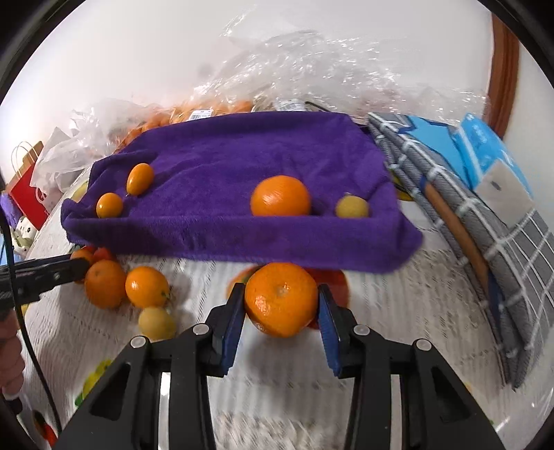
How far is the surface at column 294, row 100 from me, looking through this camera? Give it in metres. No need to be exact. 0.28
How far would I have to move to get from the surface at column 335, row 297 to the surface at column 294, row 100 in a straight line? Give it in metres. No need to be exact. 0.29
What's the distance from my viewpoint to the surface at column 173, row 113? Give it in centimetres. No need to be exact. 34
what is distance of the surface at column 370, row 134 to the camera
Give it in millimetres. 229
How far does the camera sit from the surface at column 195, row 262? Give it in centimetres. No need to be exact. 16
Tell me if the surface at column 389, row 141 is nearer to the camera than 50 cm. Yes
